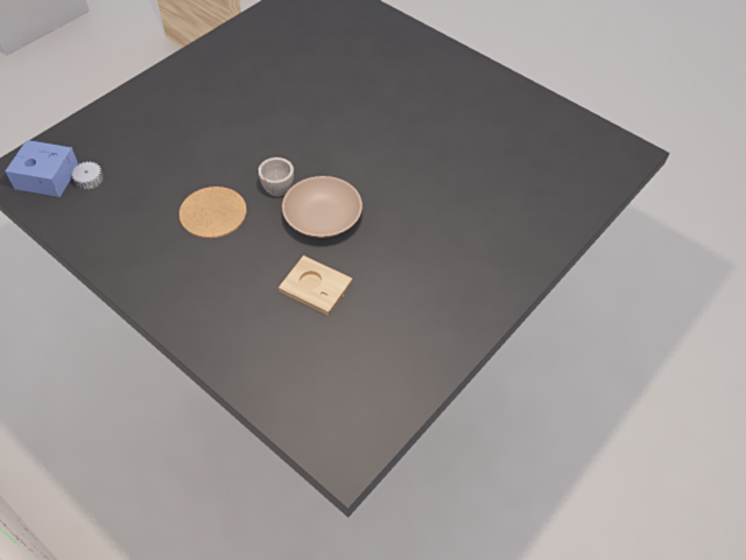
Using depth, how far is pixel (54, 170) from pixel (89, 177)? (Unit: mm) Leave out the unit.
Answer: 53
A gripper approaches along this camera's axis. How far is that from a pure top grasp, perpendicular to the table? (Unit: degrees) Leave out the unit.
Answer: 36
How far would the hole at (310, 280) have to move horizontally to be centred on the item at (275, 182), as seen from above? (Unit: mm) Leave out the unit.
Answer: 202
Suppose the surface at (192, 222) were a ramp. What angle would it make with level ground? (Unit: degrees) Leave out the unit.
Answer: 0
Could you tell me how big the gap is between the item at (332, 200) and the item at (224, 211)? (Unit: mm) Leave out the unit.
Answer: 66
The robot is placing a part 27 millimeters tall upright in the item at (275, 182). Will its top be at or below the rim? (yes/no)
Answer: Yes.
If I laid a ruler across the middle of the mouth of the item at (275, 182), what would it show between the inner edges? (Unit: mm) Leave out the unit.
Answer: 47
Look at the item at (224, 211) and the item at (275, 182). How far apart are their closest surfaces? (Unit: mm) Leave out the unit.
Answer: 38
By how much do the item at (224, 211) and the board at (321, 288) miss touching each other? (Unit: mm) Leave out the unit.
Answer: 123
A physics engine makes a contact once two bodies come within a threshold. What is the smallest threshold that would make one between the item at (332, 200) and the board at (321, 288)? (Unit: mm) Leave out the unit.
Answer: 32
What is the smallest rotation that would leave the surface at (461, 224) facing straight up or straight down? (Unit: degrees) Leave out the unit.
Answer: 0
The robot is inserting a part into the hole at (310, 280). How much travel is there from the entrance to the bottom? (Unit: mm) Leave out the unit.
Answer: 9
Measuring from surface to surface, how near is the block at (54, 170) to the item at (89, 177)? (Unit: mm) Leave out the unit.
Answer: 7
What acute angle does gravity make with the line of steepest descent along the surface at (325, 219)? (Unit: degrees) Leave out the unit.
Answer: 90
